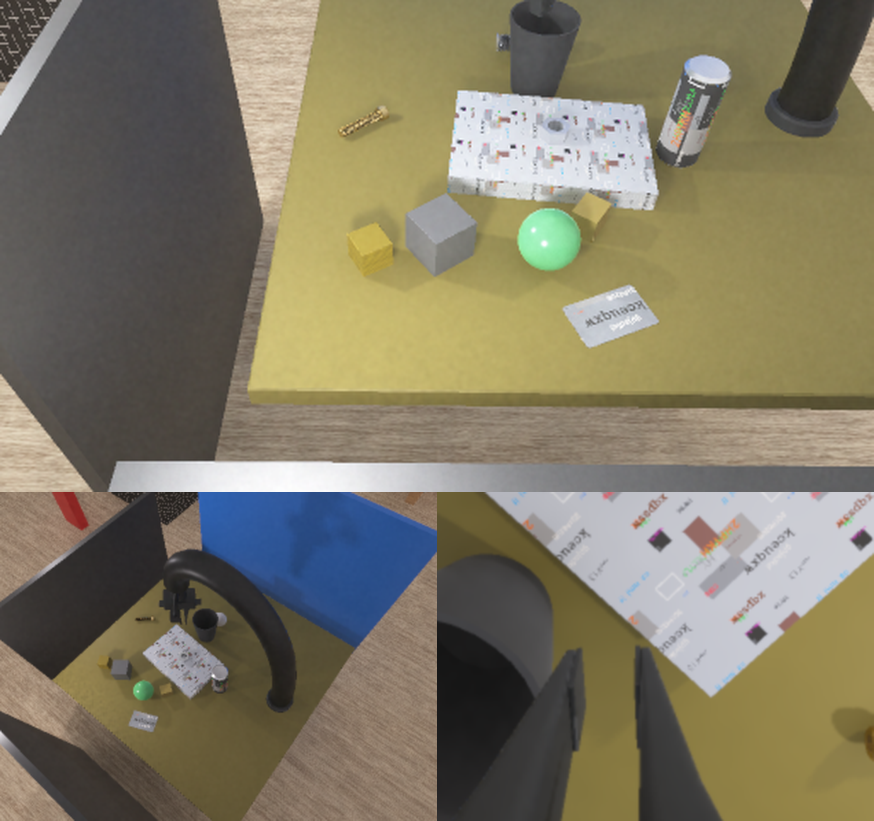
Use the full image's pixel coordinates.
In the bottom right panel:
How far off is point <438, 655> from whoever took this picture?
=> 0.312 m.
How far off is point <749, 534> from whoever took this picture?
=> 0.275 m.
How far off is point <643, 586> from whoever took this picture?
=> 0.284 m.
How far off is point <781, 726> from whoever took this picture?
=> 0.350 m.
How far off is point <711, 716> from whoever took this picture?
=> 0.346 m.
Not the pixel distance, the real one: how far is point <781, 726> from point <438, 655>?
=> 0.187 m.
